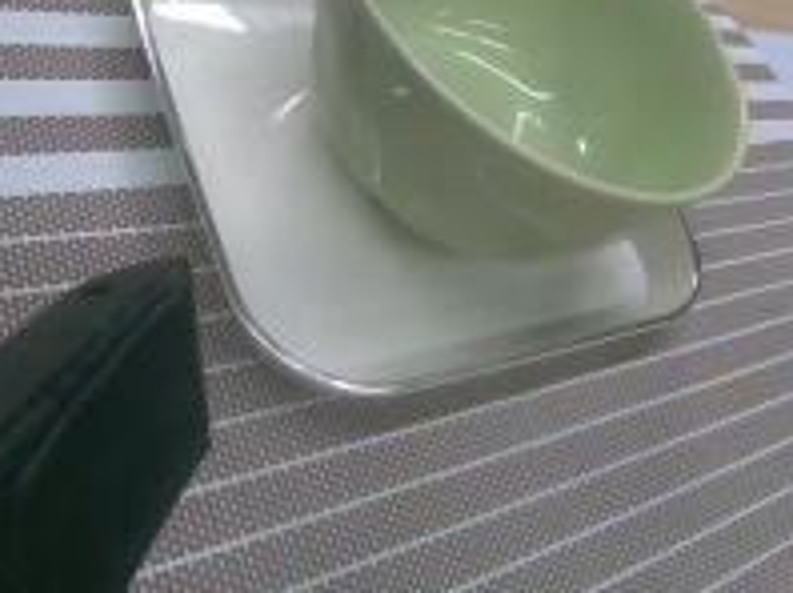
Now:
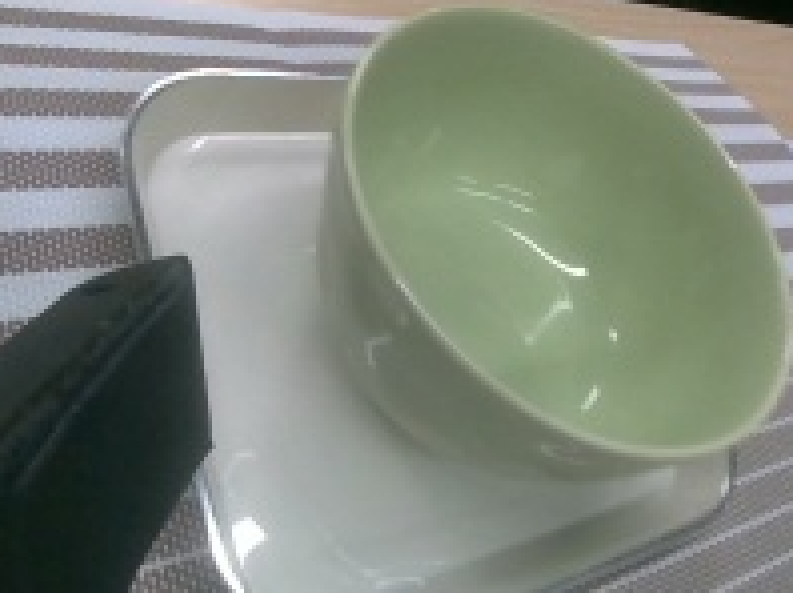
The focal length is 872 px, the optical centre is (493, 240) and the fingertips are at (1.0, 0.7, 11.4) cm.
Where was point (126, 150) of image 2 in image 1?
out of view
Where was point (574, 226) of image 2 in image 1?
[542, 56]
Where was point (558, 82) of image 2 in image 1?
out of view
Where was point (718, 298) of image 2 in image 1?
[679, 110]
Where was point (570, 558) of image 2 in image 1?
[552, 338]
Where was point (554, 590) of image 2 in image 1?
[538, 357]
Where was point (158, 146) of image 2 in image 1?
out of view
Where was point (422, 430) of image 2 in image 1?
[420, 217]
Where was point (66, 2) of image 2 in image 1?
out of view
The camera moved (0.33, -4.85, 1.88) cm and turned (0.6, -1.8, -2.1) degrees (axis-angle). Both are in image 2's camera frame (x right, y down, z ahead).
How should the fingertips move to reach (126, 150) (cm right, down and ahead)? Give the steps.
Match in image 1: out of view, so can't triangulate
Depth by eye ≈ 20.7 cm
Right of the camera = (x - centre x) * depth / focal length = (126 - 493) * 20.7 / 872 = -8.7 cm
Down from the camera = (y - centre y) * depth / focal length = (150 - 240) * 20.7 / 872 = -2.1 cm
Offset = (right, down, depth) - fingertips = (-8.7, -2.1, 20.7) - (1.0, 0.7, 11.4) = (-9.7, -2.8, 9.3) cm
Between the fingers? no
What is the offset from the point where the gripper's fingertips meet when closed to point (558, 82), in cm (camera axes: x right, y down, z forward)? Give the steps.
Match in image 1: out of view, so can't triangulate
Depth by eye ≈ 23.7 cm
Right of the camera = (x - centre x) * depth / focal length = (558 - 493) * 23.7 / 872 = 1.8 cm
Down from the camera = (y - centre y) * depth / focal length = (82 - 240) * 23.7 / 872 = -4.3 cm
Offset = (right, down, depth) - fingertips = (1.8, -4.3, 23.7) - (1.0, 0.7, 11.4) = (0.8, -5.0, 12.3) cm
Between the fingers? no
